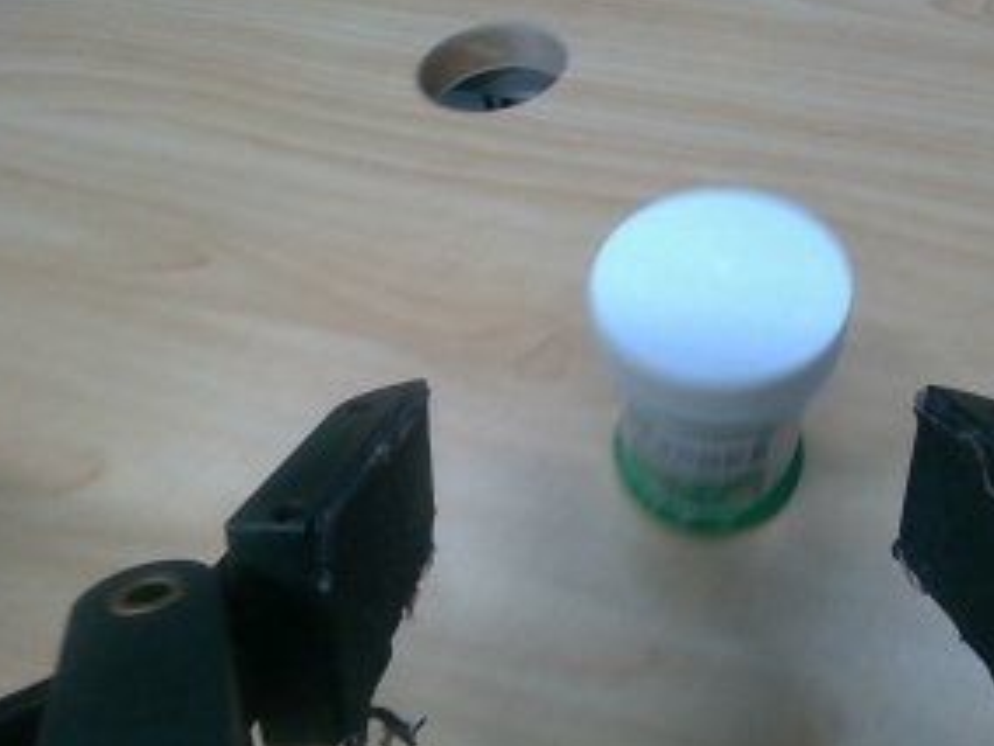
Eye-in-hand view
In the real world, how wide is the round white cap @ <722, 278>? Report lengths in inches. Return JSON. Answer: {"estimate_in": 1.5}
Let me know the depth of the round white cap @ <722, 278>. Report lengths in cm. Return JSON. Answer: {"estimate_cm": 11.7}
